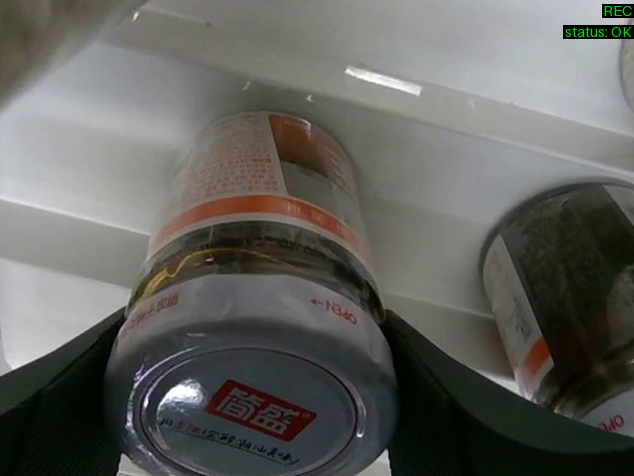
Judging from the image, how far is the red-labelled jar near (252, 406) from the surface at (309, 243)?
~3 cm
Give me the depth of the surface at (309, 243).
~11 cm
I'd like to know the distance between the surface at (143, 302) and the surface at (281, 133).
~7 cm
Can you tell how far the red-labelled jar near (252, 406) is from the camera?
~11 cm
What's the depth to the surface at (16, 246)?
~19 cm
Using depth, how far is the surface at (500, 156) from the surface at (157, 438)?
~13 cm
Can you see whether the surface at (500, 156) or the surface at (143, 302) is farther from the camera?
the surface at (500, 156)
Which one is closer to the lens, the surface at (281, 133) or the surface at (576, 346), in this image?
the surface at (576, 346)
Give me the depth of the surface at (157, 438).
~11 cm
